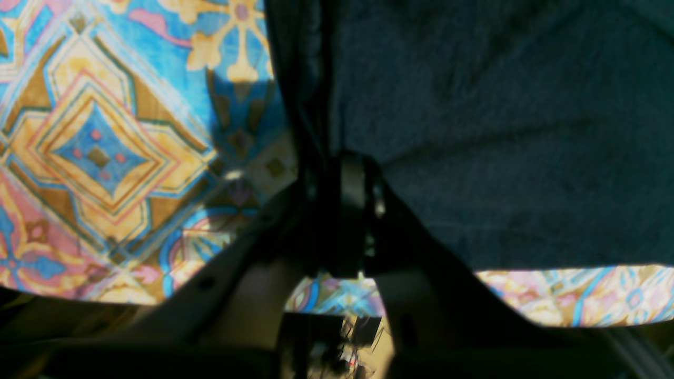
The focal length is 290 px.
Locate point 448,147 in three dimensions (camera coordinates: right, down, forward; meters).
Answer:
(0.045, -0.019, 0.122)

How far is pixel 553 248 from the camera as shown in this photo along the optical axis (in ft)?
0.48

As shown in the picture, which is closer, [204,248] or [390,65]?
[390,65]

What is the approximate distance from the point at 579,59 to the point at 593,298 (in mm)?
145

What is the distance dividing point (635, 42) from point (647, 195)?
72 mm

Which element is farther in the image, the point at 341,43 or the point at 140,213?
the point at 140,213

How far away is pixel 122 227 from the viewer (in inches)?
5.56

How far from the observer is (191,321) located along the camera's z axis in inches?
2.09

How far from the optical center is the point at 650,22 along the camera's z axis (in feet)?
0.37

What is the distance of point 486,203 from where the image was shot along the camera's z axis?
134mm

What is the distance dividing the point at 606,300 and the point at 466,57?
0.18 m

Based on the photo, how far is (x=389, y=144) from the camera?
12.0cm

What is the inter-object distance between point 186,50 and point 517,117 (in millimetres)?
139

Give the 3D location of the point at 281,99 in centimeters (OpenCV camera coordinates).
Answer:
(-2.5, -3.9, 11.9)

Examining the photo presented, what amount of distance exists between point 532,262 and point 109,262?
0.726 ft

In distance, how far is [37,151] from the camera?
125 mm

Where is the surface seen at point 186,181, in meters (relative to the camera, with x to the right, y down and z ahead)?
(-0.073, -0.005, 0.133)

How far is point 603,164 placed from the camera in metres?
0.13

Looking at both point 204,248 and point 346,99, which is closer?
point 346,99

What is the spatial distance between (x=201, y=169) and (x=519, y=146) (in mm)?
144

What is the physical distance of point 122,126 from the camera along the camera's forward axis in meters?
0.12
